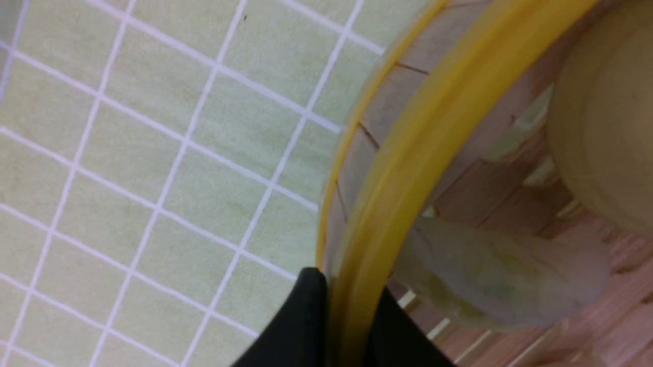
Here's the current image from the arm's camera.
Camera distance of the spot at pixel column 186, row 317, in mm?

I'd estimate 236 mm.

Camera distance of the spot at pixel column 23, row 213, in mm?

I'd estimate 230 mm.

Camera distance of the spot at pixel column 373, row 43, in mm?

I'd estimate 200 mm.

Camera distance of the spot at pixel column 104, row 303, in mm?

I'd estimate 238 mm.

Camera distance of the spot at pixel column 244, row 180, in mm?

I'd estimate 217 mm.

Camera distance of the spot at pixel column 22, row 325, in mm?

I'd estimate 244 mm.

